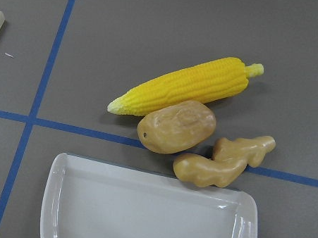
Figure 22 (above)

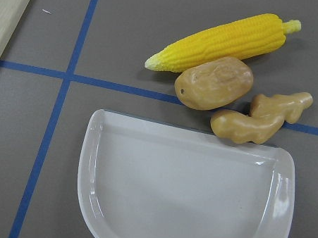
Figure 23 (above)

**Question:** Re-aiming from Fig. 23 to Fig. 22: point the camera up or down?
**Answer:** up

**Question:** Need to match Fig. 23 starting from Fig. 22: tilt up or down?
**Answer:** down

